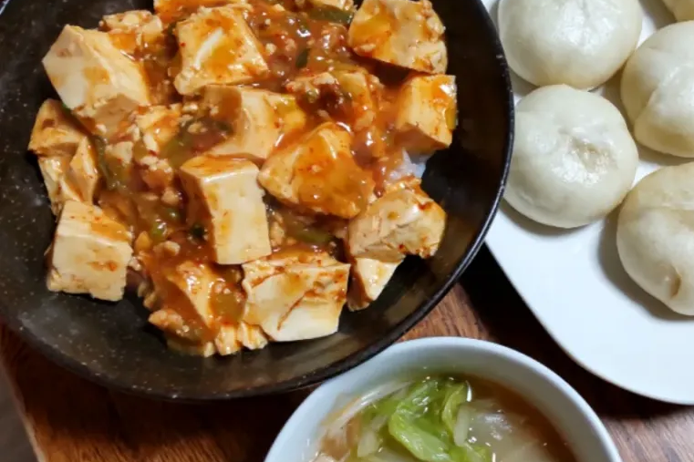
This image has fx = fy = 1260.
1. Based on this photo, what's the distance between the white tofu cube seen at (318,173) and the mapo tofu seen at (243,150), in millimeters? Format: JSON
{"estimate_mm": 28}
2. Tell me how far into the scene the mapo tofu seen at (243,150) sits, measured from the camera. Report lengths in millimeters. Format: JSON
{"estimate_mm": 459}
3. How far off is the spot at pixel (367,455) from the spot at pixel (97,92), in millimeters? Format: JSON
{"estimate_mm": 166}
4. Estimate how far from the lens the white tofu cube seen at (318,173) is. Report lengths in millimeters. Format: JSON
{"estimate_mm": 459}
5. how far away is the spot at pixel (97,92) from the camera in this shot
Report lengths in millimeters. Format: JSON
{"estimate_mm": 457}
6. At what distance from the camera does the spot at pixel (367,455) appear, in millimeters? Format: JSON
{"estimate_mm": 472}
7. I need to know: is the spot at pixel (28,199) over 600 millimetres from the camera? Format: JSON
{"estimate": false}
